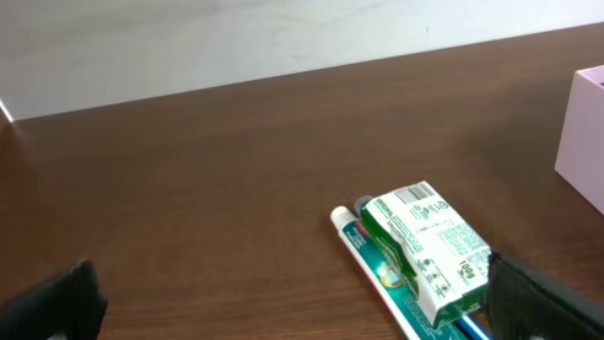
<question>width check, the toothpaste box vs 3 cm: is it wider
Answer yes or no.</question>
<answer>yes</answer>
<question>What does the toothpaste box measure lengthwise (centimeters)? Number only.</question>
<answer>8.6</answer>
